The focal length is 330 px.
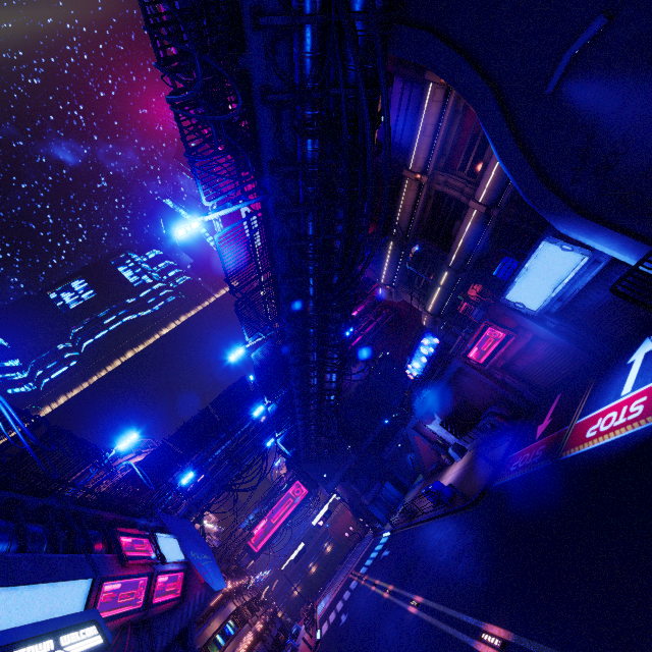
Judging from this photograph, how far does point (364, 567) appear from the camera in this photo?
32.8 m

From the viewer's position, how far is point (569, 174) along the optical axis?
9.22 m

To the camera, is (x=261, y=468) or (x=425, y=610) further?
(x=261, y=468)

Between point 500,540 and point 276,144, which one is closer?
point 276,144

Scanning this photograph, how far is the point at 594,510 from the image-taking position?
7.88 metres

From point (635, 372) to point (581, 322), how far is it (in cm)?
390

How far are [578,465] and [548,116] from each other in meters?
10.1

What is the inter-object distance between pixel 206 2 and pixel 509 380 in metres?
20.3

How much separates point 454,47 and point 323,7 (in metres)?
4.03

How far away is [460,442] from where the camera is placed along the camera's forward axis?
24.7m

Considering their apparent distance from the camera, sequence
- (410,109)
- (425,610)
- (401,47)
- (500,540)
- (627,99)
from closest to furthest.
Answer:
(627,99), (401,47), (500,540), (425,610), (410,109)

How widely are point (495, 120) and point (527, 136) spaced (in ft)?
3.29

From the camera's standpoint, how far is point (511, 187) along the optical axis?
17.1 meters

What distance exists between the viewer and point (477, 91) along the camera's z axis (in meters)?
9.25

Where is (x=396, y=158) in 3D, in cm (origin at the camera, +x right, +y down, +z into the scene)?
(460, -1088, 2117)

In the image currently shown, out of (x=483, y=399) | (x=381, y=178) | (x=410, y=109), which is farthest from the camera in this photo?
(x=381, y=178)

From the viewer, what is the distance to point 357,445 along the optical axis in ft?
147

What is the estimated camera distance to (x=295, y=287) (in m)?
15.8

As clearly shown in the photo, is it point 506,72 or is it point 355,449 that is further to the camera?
point 355,449

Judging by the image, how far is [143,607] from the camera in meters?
14.4

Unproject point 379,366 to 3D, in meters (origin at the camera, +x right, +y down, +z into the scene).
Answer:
(8.26, 6.21, 50.34)

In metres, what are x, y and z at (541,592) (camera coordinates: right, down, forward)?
(5.03, 6.22, 7.61)

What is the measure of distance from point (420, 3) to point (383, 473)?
4446 centimetres
